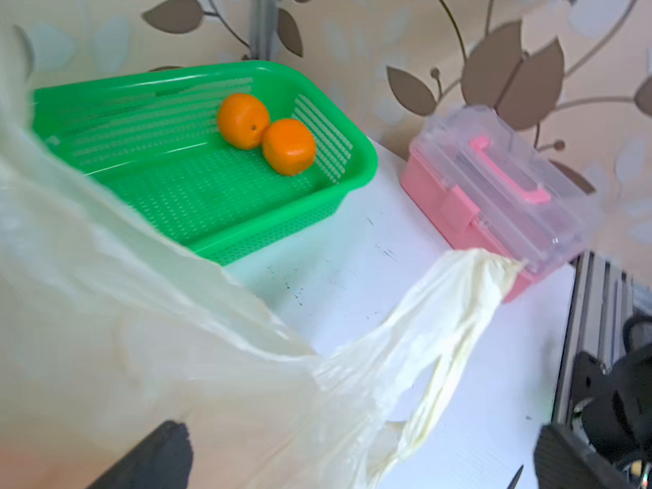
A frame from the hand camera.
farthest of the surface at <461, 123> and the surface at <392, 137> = surface at <392, 137>
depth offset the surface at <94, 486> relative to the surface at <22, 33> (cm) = -37.6
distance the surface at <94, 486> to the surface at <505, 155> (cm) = 51.9
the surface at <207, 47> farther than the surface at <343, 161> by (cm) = 15.5
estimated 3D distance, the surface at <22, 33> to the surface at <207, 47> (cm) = 27.8
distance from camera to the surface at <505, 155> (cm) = 47.1
